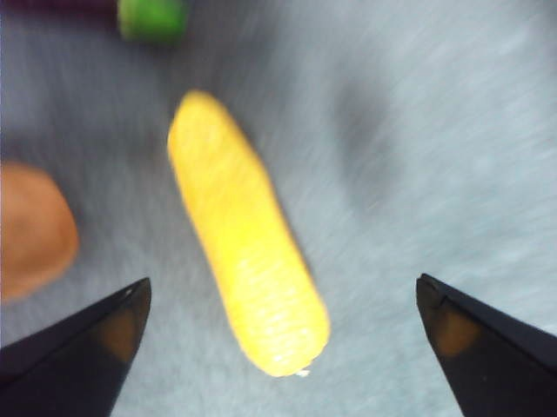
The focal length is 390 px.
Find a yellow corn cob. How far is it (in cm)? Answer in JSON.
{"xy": [248, 234], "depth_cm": 17.1}
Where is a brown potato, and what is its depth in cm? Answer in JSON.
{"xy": [30, 228], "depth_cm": 14.7}
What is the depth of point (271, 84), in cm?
21.1
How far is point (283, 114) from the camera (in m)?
0.21
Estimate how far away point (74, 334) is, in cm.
9.2
